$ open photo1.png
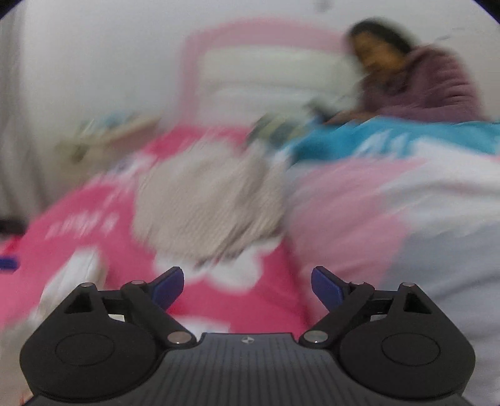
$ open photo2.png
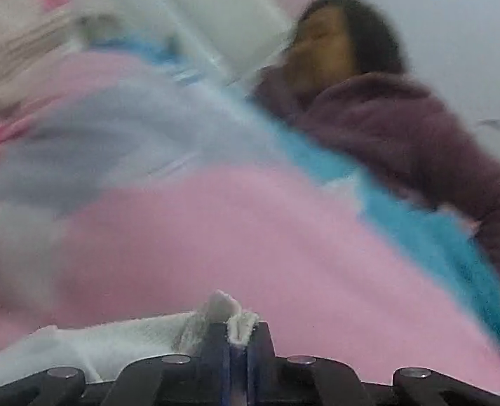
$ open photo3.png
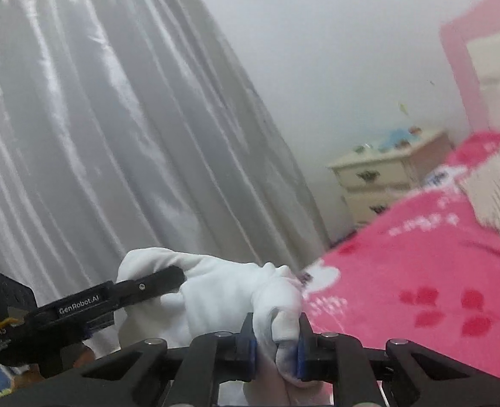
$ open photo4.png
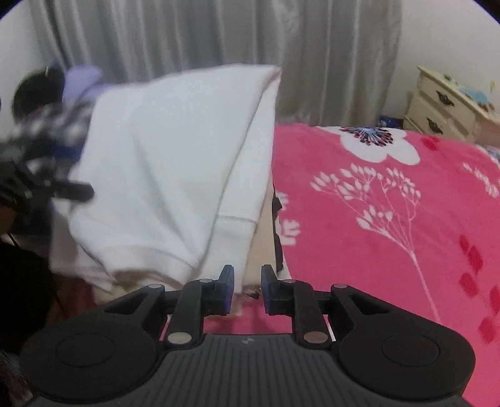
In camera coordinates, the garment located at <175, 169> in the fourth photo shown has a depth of 17.9 cm.
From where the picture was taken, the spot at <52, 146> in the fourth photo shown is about 19.9 cm away.
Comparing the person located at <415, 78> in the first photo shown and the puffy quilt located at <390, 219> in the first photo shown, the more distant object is the person.
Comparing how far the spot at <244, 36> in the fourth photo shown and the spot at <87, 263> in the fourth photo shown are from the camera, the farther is the spot at <244, 36> in the fourth photo shown.
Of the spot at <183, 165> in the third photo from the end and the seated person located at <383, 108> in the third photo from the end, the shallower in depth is the spot at <183, 165> in the third photo from the end.
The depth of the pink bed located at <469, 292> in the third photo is 42.2 cm.
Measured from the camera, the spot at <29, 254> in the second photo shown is 28.2 cm away.
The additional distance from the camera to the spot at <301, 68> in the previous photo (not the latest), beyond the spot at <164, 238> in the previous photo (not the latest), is 24.2 cm.
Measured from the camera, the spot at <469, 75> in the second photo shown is 127.6 cm away.
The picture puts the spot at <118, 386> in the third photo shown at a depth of 5.9 cm.
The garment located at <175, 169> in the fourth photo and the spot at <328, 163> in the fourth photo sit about 27.2 cm from each other.
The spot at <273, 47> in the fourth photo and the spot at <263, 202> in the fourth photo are 109.5 cm apart.
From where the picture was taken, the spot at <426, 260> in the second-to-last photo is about 56.9 cm away.
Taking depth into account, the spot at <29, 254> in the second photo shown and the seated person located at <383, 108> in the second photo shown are 67.7 cm apart.
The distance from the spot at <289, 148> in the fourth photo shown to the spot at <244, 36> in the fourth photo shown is 88.4 cm.
